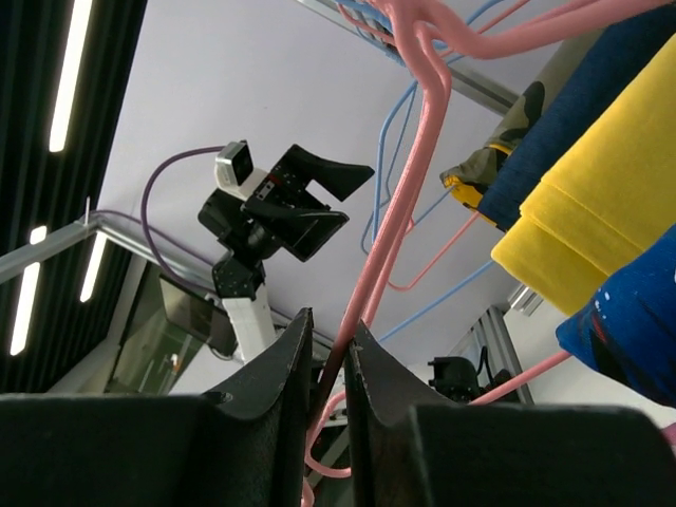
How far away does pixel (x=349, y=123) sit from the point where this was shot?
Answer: 79.0 centimetres
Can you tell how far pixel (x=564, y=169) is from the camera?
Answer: 28.1 centimetres
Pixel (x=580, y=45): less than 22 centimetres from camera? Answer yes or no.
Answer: no
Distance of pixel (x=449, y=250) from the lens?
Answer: 88.5 centimetres
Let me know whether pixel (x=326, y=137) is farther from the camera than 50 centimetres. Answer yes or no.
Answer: yes
